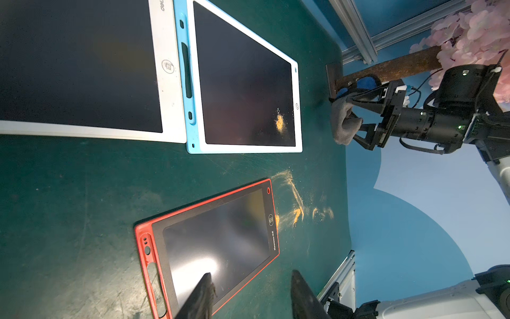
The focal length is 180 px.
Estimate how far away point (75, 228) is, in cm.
14.5
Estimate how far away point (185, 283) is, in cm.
21.1
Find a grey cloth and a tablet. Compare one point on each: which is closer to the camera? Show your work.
Grey cloth: pixel (346, 126), depth ≈ 41.2 cm
Tablet: pixel (239, 81), depth ≈ 27.2 cm
Compare the depths: 27.2 < 41.2
Answer: tablet
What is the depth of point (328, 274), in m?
0.516
